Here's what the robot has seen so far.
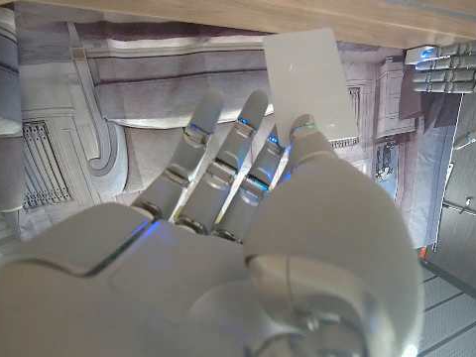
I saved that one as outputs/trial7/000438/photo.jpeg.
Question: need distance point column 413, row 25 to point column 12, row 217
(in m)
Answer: 1.08

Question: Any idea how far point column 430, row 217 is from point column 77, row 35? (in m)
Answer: 1.46

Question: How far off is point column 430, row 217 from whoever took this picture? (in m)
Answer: 1.00

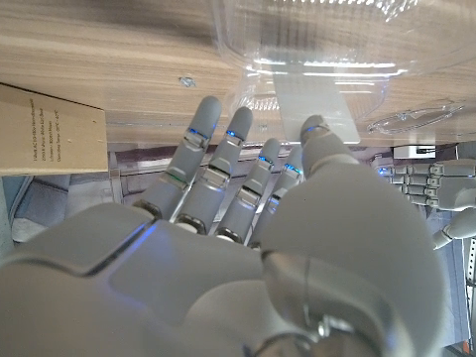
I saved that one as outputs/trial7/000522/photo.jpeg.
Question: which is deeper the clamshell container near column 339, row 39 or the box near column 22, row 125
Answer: box

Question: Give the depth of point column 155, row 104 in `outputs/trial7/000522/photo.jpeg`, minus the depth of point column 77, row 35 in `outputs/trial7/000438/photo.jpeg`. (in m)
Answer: -0.21

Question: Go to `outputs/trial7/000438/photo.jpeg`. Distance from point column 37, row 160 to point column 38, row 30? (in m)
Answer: 0.26

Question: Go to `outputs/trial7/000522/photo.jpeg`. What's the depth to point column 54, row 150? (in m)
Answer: 0.29

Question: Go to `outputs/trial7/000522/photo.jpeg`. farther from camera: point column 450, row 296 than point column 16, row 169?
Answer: Yes.

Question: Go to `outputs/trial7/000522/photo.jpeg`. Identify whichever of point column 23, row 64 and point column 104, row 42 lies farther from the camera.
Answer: point column 23, row 64

